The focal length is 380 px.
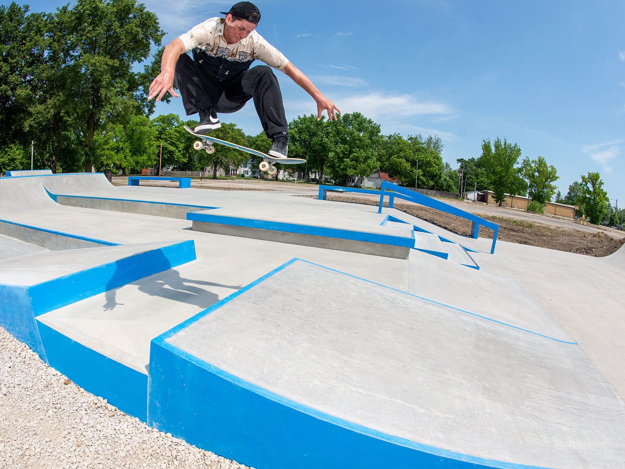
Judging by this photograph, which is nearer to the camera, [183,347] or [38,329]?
[183,347]

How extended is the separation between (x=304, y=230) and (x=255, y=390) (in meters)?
4.85

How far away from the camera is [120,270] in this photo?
4.05 metres

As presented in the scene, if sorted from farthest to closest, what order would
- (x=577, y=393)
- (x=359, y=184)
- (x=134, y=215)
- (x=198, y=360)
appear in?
(x=359, y=184), (x=134, y=215), (x=577, y=393), (x=198, y=360)

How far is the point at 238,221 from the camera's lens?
23.9 feet

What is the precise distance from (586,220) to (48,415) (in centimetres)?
5751

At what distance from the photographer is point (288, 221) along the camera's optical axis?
7.06 m

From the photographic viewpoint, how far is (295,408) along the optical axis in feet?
7.12

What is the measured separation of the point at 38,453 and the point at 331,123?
53.1ft

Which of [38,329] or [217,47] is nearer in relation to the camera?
[38,329]

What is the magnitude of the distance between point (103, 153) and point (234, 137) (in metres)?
40.6

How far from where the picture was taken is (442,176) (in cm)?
7750

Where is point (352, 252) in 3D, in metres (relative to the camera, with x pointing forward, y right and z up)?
(6.81, 0.70, -0.32)

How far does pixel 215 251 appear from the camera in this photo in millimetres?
6081

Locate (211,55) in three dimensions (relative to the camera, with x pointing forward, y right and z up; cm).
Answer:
(425, -117, 207)

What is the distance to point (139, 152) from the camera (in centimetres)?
4573

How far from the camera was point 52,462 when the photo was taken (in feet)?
7.64

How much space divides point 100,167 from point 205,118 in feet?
198

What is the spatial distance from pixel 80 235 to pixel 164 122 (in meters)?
11.3

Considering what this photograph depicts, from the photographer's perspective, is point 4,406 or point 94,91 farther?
point 94,91

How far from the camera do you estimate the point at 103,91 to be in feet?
64.9

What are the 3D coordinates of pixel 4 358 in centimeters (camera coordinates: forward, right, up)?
(324, -282, -113)

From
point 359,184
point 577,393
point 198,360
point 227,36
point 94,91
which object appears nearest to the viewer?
point 198,360
